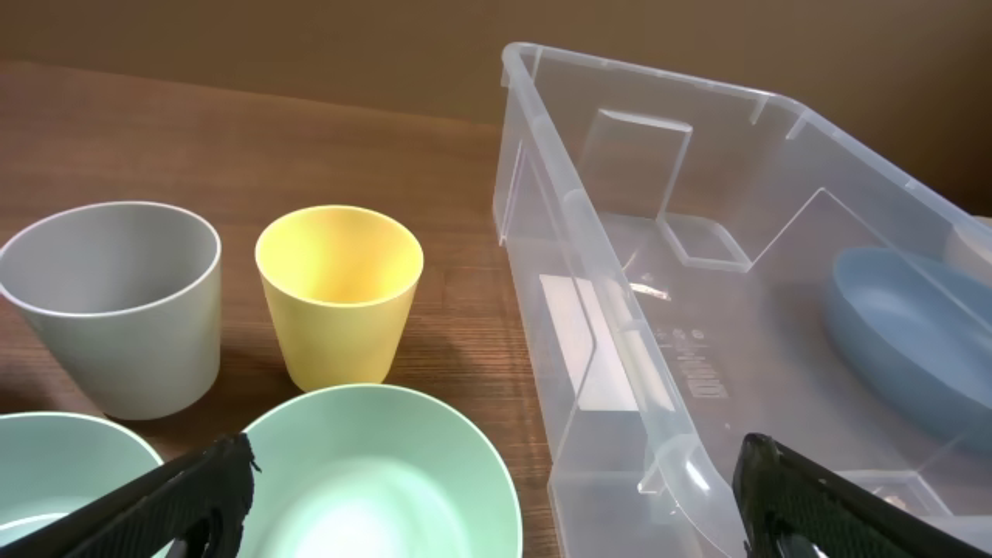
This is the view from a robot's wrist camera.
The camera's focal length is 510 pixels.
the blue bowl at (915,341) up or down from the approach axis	down
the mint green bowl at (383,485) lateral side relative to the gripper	left
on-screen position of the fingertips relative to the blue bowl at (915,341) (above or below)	below
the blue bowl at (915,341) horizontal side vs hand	right
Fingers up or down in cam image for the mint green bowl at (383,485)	down
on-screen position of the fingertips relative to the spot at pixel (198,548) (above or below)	above
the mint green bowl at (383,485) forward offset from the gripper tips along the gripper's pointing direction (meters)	0.10
